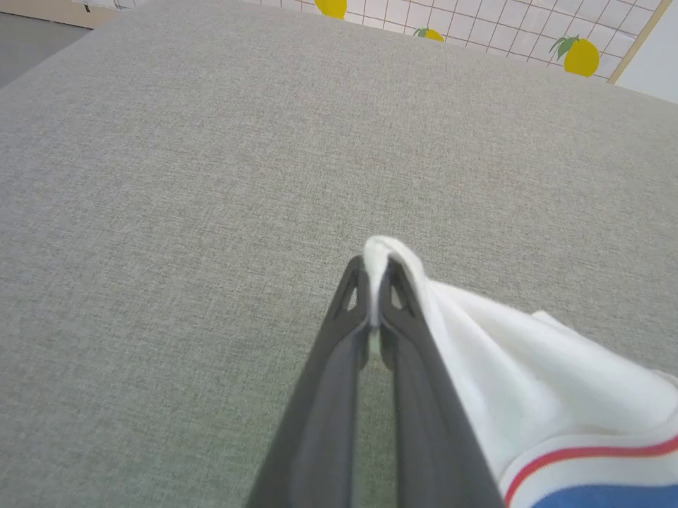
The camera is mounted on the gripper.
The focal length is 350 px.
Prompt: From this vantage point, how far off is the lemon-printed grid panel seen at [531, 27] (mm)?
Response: 646 mm

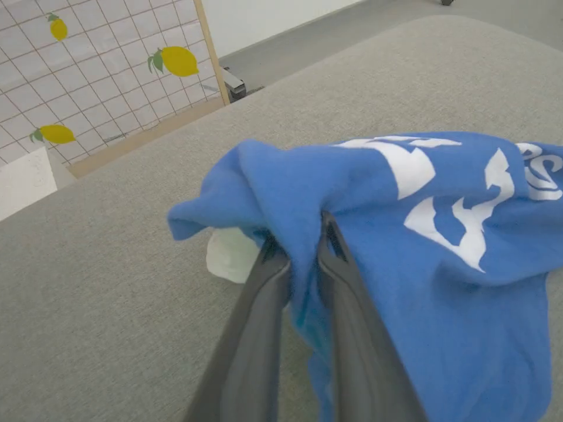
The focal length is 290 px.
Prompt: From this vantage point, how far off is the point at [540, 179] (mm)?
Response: 172 mm

